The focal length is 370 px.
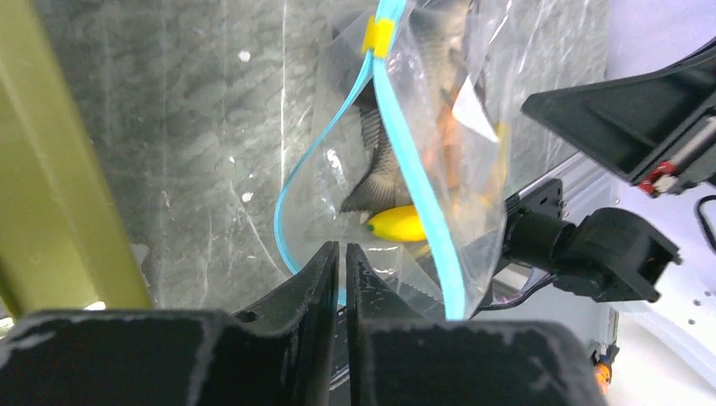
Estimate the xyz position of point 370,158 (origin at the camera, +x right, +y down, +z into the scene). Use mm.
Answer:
(11, -40, 314)

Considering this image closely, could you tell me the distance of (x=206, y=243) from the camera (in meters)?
0.254

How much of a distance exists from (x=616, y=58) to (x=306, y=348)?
639mm

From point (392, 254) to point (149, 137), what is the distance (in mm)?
223

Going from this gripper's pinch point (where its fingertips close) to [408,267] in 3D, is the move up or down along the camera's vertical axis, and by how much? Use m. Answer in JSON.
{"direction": "down", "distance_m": 0.044}

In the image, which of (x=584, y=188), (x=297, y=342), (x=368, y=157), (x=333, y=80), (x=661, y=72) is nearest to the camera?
(x=297, y=342)

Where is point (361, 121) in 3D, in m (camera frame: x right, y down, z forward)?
(0.004, -0.069, 0.300)

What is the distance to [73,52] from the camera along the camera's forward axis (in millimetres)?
192

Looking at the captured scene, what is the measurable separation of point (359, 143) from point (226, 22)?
0.130 meters

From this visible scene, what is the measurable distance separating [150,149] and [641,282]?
0.407m

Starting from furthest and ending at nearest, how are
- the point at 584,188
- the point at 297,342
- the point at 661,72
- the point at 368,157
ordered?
the point at 584,188 → the point at 368,157 → the point at 661,72 → the point at 297,342

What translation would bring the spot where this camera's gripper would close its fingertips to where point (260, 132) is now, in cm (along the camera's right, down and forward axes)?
(-6.2, -6.9, 10.8)

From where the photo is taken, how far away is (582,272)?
13.57 inches

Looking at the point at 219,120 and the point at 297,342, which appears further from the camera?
the point at 219,120

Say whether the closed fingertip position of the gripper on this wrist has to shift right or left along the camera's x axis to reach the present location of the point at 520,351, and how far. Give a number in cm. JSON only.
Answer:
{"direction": "right", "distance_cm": 2.1}

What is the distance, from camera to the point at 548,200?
18.70 inches

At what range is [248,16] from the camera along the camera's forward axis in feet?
0.770

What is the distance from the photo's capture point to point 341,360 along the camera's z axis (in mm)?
347

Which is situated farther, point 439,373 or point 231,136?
point 231,136

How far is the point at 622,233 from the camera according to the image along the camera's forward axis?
34.0 centimetres

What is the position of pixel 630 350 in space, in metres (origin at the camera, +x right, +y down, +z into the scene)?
(0.590, 0.313, 0.778)

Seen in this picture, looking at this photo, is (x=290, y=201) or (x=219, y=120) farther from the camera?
(x=290, y=201)

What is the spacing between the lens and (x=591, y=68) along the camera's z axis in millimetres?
478

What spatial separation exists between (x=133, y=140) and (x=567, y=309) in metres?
0.665

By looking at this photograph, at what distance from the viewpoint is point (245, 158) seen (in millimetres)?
255

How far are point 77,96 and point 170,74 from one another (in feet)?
0.163

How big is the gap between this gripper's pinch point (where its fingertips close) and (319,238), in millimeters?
158
